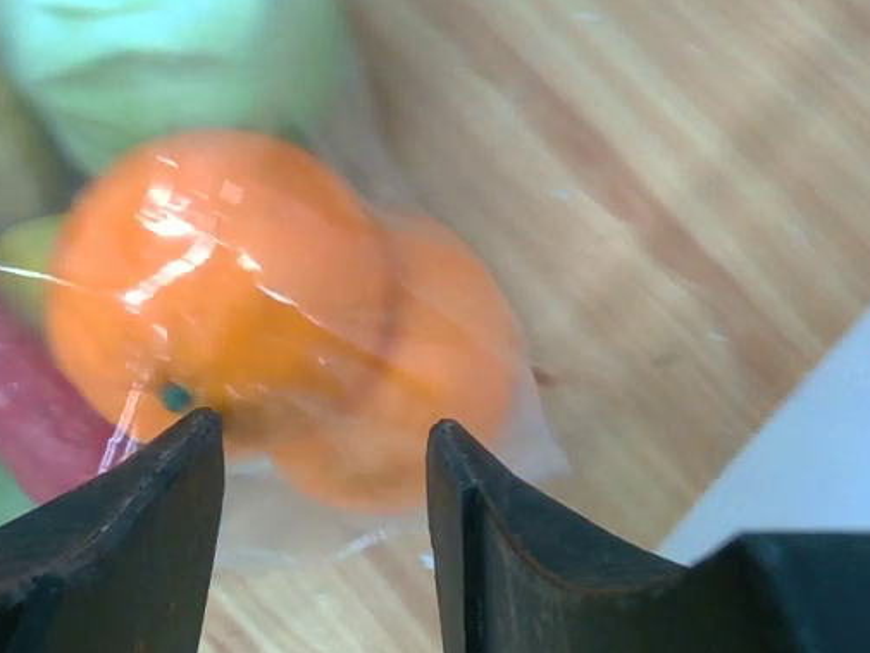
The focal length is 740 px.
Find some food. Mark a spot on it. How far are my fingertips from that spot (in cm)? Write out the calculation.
Where the fingertips would meet: pixel (323, 426), depth ≈ 14.9 cm
Food: pixel (224, 298), depth ≈ 14.8 cm
Ahead = object depth − fingertip depth = 14.8 − 14.9 = -0.1 cm
Right of the fingertips ≈ -2.0 cm
Down from the fingertips ≈ -2.6 cm
Straight-line distance = √(ahead² + right² + down²) = √((-0.1)² + (-2.0)² + (-2.6)²) = 3.3 cm
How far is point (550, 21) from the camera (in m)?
0.237
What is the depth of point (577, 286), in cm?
24.0
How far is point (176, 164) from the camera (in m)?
0.147
